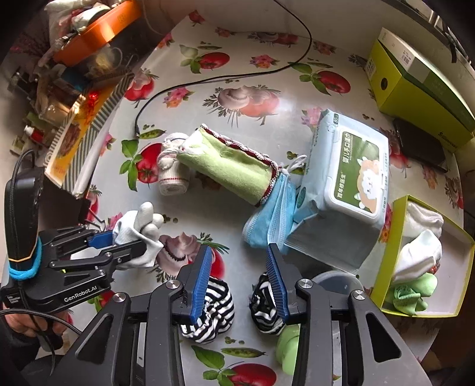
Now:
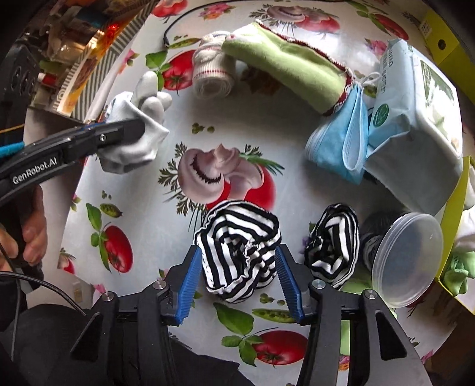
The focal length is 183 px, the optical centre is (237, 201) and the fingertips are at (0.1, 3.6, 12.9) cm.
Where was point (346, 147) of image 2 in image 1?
[270, 230]
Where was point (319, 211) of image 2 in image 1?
[257, 277]
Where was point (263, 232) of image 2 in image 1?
[218, 294]
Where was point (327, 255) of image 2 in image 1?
[265, 307]
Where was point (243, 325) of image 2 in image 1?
[216, 361]
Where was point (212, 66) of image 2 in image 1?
[171, 173]
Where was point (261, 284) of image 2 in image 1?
[221, 330]
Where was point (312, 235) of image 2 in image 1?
[253, 294]
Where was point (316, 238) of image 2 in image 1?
[254, 296]
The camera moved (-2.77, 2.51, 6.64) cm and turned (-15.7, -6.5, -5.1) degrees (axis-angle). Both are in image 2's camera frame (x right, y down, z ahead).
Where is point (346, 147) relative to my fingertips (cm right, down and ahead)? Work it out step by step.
Match in image 1: (270, 230)
Lens distortion: too large to triangulate
Depth by eye ≈ 11.7 cm
Right of the camera ≈ 8.3 cm
Down from the camera ≈ -4.2 cm
Offset = (right, down, depth) - fingertips = (8.3, -4.2, 11.7) - (0.1, 3.6, 12.9) = (8.2, -7.8, -1.2) cm
Between the fingers? no
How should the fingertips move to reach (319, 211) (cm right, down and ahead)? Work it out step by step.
Match in image 1: (257, 277)
Lens distortion: too large to triangulate
Depth by eye ≈ 14.7 cm
Right of the camera ≈ 7.2 cm
Down from the camera ≈ 0.8 cm
Offset = (right, down, depth) - fingertips = (7.2, 0.8, 14.7) - (0.1, 3.6, 12.9) = (7.1, -2.8, 1.8) cm
Between the fingers? no
